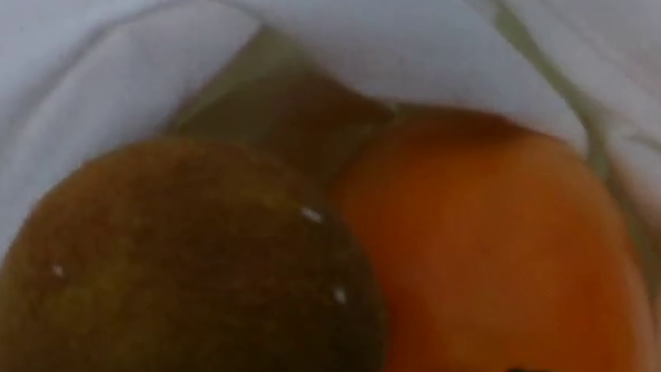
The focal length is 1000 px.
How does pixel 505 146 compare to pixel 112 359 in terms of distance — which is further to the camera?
pixel 505 146

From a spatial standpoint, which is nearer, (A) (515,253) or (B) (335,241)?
(B) (335,241)

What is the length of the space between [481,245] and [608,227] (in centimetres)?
2.4

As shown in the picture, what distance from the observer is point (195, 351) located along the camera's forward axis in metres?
0.111

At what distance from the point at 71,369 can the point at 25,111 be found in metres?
0.046

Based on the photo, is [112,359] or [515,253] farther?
[515,253]

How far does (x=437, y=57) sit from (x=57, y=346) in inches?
2.70

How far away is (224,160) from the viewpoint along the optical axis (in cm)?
12.5

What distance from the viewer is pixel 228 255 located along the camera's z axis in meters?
0.115

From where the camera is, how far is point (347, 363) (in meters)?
0.119

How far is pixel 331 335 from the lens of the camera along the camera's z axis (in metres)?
0.118

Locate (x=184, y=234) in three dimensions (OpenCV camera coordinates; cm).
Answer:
(-1.7, 0.6, 11.6)

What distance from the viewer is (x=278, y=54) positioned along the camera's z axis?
0.167 meters

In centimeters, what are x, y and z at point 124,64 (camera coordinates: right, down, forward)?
(-2.9, -1.8, 14.2)

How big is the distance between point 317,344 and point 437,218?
4.1cm

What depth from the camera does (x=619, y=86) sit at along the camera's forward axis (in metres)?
0.171

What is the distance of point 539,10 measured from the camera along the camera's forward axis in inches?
6.56

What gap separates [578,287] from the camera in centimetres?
15.0

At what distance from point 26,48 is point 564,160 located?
8.4 centimetres

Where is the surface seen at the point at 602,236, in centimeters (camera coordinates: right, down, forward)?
(4.0, 0.8, 15.8)
